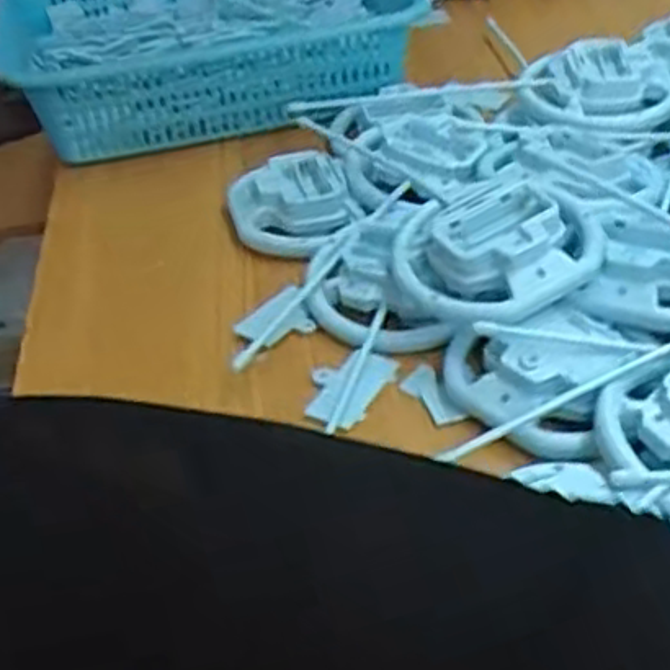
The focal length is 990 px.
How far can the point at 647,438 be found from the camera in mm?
414

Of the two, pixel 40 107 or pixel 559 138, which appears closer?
pixel 559 138

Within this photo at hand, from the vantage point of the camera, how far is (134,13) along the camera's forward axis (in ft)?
2.59

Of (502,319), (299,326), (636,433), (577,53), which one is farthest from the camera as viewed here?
(577,53)

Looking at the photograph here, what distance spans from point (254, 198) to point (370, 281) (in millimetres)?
120

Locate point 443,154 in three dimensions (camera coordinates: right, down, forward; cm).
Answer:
(6.7, -11.1, 60.6)

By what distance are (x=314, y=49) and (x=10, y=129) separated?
121.6 cm

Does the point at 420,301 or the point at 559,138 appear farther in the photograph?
the point at 559,138

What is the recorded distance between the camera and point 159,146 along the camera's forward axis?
27.93 inches

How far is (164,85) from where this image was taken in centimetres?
69.7

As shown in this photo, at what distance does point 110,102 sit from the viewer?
0.70 meters

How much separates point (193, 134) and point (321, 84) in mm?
101

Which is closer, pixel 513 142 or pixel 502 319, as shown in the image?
pixel 502 319

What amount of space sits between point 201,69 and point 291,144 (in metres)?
0.10

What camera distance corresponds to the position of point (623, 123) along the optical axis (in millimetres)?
634

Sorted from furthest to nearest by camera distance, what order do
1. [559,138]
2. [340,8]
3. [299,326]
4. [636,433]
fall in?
1. [340,8]
2. [559,138]
3. [299,326]
4. [636,433]

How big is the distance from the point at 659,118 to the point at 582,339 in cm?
24.6

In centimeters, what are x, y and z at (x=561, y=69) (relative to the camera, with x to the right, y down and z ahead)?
(15.5, -18.2, 67.0)

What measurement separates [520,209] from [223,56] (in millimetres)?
302

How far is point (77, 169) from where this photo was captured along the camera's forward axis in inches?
28.07

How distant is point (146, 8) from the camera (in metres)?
0.79

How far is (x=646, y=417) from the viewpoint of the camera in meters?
0.41

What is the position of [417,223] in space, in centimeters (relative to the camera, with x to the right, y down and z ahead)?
(4.4, -6.0, 52.8)
